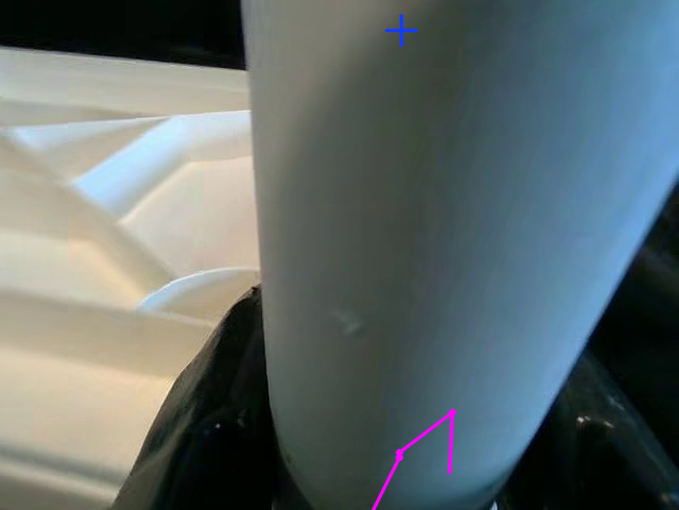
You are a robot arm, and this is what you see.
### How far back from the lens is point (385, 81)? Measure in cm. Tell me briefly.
It's 4.0 cm away.

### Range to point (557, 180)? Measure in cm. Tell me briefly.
4.2 cm, roughly.

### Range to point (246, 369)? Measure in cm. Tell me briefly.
Somewhere near 6.1 cm.

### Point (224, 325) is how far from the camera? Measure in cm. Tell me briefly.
7.0 cm, roughly.

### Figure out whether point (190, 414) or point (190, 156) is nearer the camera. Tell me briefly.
Point (190, 414) is in front.

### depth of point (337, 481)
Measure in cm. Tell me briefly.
5.5 cm or so.

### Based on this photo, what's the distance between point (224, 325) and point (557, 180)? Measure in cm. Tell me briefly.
About 5.3 cm apart.

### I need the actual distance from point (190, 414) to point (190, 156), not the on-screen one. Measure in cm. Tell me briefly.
I'd say 18.5 cm.

